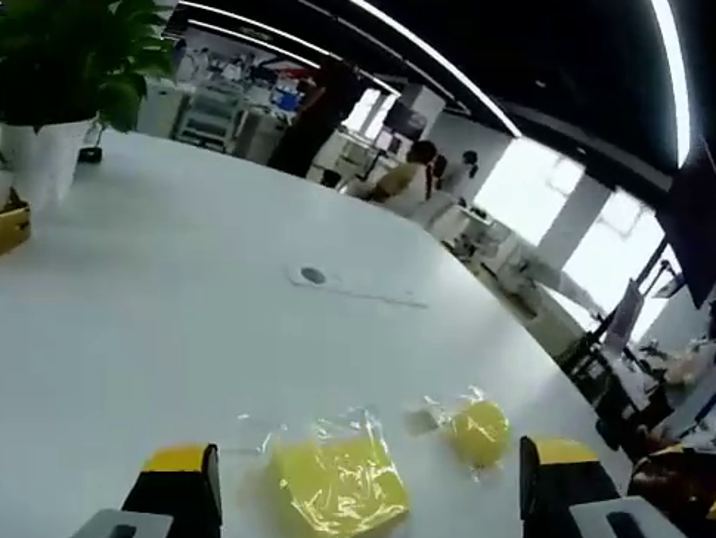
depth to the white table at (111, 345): 20 cm
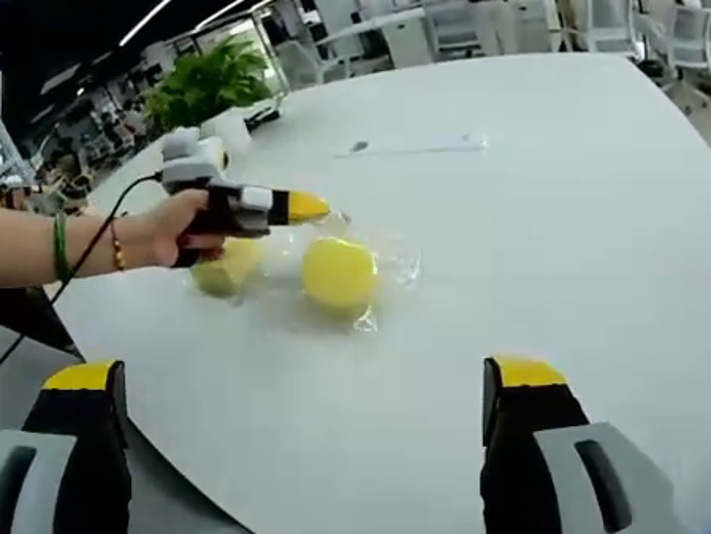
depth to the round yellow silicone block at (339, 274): 33 cm
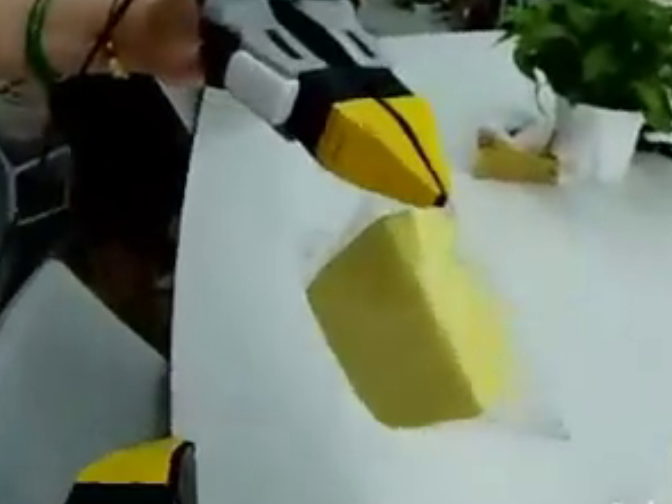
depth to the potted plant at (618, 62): 55 cm
